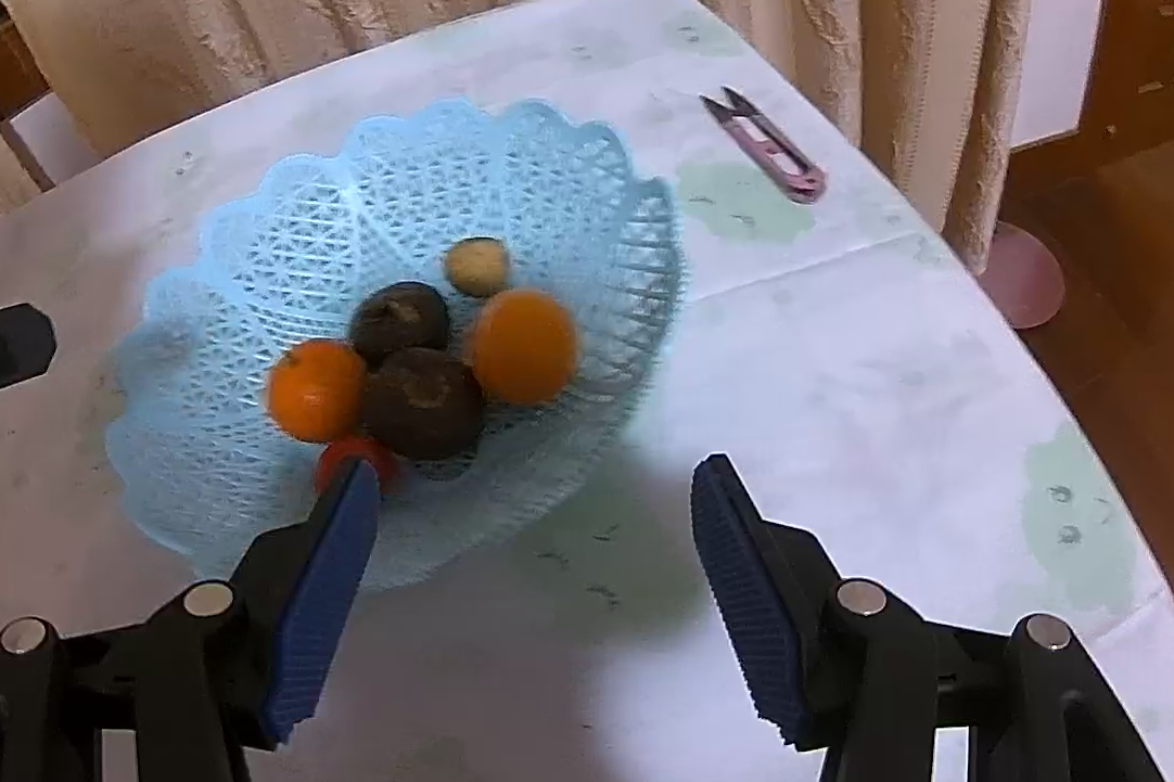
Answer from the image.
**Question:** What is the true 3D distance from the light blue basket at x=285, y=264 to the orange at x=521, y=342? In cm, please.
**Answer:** 13.5 centimeters.

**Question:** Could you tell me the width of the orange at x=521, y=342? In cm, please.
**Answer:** 3.5 centimeters.

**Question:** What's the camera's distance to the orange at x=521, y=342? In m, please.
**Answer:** 0.212 meters.

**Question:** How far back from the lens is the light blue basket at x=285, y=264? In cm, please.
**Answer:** 28.8 centimeters.

